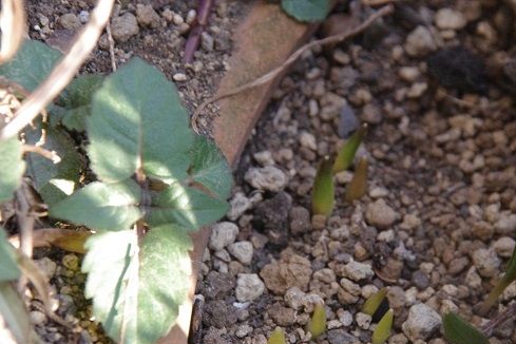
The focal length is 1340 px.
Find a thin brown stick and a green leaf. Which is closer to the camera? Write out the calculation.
Thin brown stick: at (291, 61), depth ≈ 57.7 cm
Green leaf: at (138, 282), depth ≈ 47.6 cm
Compare the depths: 47.6 < 57.7
Closer: green leaf
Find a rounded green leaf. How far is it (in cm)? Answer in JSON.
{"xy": [138, 126], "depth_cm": 48.5}
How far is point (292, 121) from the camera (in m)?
0.608
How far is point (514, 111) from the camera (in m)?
0.629
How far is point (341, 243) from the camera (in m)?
0.572
